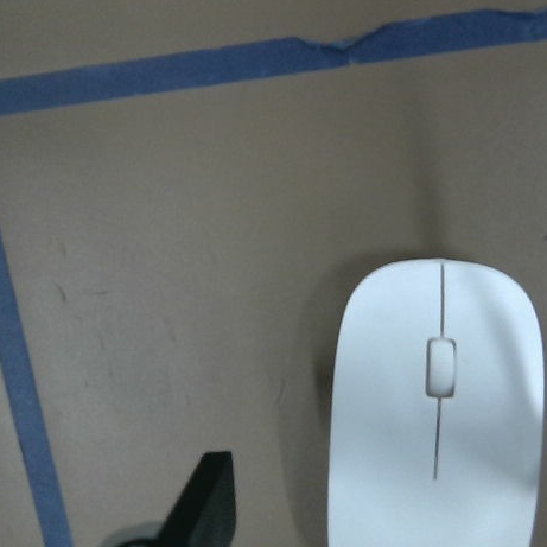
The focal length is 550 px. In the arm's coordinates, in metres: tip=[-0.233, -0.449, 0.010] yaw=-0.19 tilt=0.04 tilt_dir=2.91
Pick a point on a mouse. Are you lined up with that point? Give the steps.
Mouse: at (438, 418)
Spot straight below the gripper: (397, 460)
Gap right in the image: about 0.010 m
Gap up in the image: about 0.016 m
Image right, in the arm's axes = (cos(yaw), sin(yaw)) = (cos(-0.19), sin(-0.19)) = (0.982, -0.189)
Image up, in the arm's axes = (-sin(yaw), cos(yaw)) = (0.189, 0.982)
Move = gap right * image right + gap up * image up = 0.010 * (0.982, -0.189) + 0.016 * (0.189, 0.982) = (0.013, 0.014) m
New position = tip + move = (-0.233, -0.449) + (0.013, 0.014) = (-0.220, -0.435) m
Distance to move = sqrt(0.013^2 + 0.014^2) = 0.019 m
Lined up (within 0.02 m)? 0.019 < 0.02, so yes
